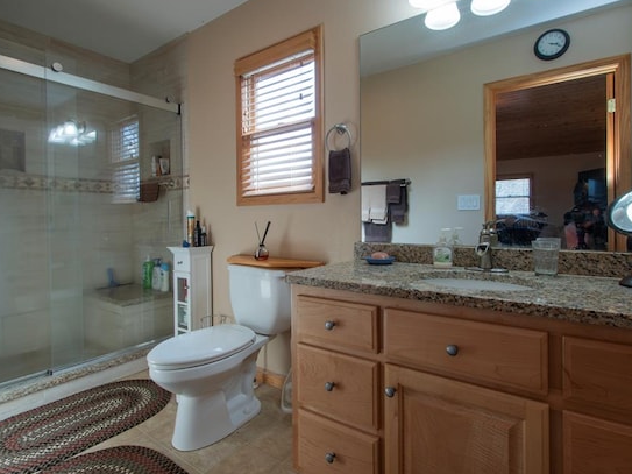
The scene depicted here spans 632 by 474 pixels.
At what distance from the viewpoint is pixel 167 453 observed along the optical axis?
4.84 feet

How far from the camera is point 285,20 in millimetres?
1969

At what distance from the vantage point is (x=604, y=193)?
1.15 metres

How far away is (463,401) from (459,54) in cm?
138

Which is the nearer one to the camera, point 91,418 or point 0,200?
point 91,418

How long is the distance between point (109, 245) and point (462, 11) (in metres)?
2.94

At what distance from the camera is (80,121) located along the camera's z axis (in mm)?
2610

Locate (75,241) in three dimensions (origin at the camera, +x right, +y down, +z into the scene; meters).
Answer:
(-1.84, 0.04, 2.60)

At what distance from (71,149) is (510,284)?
3080 mm

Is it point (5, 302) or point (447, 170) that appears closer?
point (447, 170)

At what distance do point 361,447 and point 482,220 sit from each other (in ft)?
3.23

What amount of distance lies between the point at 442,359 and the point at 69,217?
111 inches

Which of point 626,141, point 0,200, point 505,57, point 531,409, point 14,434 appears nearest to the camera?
point 531,409

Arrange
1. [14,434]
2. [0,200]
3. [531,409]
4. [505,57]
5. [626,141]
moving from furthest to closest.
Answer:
[0,200] → [14,434] → [505,57] → [626,141] → [531,409]

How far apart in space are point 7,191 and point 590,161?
3348mm

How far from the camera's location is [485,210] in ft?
4.50

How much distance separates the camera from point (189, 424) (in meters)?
1.53

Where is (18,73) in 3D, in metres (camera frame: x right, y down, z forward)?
(-1.96, -1.07, 2.25)

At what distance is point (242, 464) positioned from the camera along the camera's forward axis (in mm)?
1423

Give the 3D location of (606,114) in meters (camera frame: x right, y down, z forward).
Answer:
(1.03, -0.43, 1.14)

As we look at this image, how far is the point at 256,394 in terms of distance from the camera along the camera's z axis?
2.00 meters

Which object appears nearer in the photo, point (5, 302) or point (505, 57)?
point (505, 57)

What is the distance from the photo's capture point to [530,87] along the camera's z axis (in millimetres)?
1281
